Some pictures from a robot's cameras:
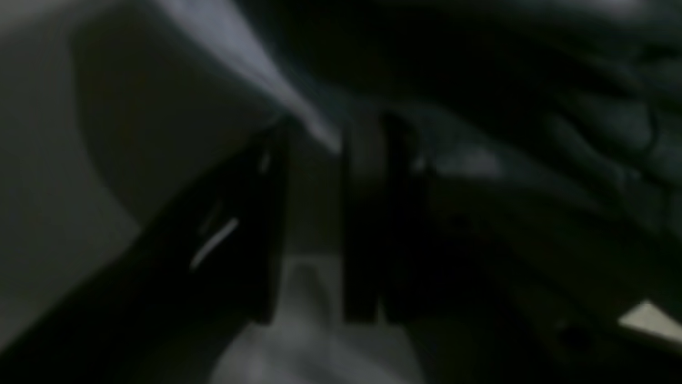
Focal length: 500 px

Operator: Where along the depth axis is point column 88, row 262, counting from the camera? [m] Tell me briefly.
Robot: Estimated at 0.131 metres.
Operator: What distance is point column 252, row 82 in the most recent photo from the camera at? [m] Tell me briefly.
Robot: That's 0.131 metres.
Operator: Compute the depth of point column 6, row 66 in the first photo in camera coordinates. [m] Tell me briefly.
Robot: The depth is 0.127 metres.
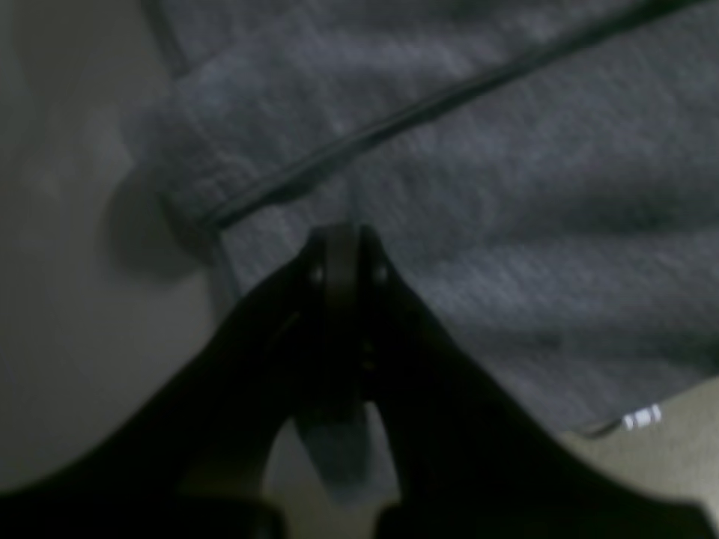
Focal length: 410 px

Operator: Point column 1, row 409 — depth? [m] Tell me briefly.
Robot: Roughly 0.143 metres from the viewpoint.
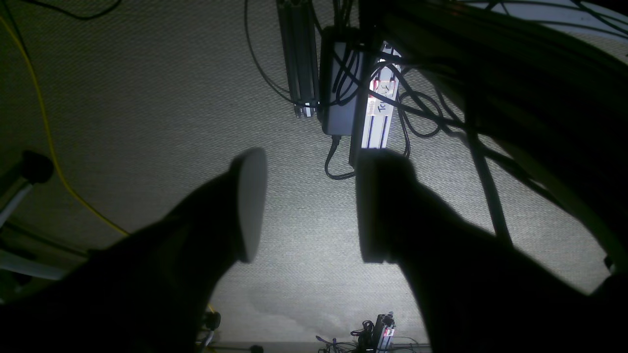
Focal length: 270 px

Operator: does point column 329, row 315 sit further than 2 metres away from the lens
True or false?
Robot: false
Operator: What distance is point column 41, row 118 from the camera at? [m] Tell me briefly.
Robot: I'd say 0.650 metres.
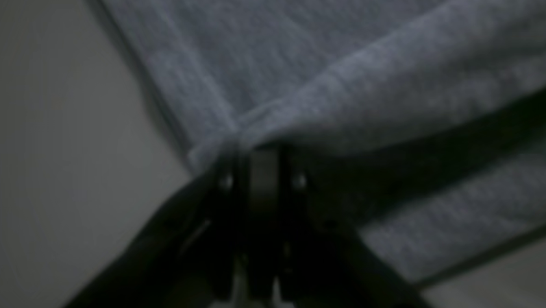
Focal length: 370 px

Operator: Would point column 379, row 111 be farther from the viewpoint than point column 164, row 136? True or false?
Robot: false
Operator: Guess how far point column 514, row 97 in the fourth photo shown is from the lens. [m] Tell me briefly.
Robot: Point column 514, row 97 in the fourth photo shown sits about 0.123 metres away.
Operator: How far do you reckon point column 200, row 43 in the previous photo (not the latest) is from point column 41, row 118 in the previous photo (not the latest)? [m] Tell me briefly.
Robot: Roughly 0.473 metres in a straight line.
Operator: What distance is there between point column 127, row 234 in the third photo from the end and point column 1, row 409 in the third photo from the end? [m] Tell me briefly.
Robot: approx 0.088 metres
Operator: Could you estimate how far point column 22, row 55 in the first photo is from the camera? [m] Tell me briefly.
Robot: I'd estimate 0.127 metres.
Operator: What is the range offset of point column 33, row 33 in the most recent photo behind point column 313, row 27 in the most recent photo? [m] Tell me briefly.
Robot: That's about 0.023 metres.
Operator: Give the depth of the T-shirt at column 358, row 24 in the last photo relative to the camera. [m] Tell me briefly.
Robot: Roughly 0.145 metres.
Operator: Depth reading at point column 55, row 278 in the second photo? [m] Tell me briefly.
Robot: Roughly 0.133 metres from the viewpoint.
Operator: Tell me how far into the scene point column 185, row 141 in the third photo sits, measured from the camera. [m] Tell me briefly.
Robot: Around 0.689 metres.
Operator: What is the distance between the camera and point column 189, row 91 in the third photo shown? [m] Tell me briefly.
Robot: Around 0.611 metres.
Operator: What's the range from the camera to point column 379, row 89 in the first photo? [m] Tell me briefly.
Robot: 0.146 metres or so.
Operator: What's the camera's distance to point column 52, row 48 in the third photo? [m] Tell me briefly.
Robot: Approximately 0.556 metres.
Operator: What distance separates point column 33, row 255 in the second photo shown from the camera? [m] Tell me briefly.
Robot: Maybe 0.133 metres.
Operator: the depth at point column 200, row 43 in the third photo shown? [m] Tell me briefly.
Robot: I'd estimate 0.551 metres.
